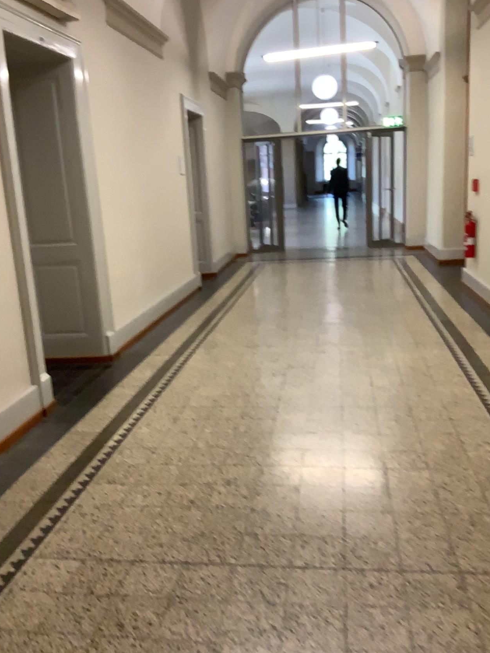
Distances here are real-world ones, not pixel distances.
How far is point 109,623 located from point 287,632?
0.59m

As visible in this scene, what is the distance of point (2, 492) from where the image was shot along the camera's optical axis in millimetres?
3014

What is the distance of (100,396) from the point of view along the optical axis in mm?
4294

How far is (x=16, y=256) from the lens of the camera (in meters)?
3.71

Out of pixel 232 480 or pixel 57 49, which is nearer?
pixel 232 480

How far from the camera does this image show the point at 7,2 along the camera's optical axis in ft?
12.1

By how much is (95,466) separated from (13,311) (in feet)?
3.59

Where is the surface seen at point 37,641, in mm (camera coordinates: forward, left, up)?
(2026, 666, -1007)

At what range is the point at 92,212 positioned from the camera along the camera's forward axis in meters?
4.90

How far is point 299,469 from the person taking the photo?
307 centimetres

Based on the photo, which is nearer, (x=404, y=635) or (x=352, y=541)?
(x=404, y=635)

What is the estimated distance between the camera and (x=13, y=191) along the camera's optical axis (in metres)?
3.69

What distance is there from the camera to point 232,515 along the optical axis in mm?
2689

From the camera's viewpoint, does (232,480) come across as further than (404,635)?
Yes

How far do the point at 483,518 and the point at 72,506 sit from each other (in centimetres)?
176

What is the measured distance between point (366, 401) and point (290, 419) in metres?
0.53

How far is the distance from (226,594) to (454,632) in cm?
75

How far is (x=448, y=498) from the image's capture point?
2718 mm

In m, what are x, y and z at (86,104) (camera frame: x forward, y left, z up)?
(4.73, 1.21, 1.69)

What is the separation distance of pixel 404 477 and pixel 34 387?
2.25m

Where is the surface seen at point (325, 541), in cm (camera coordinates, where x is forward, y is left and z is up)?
(246, -32, -84)

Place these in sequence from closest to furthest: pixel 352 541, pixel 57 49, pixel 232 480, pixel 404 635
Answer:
pixel 404 635, pixel 352 541, pixel 232 480, pixel 57 49

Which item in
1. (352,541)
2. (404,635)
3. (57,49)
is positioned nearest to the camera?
(404,635)
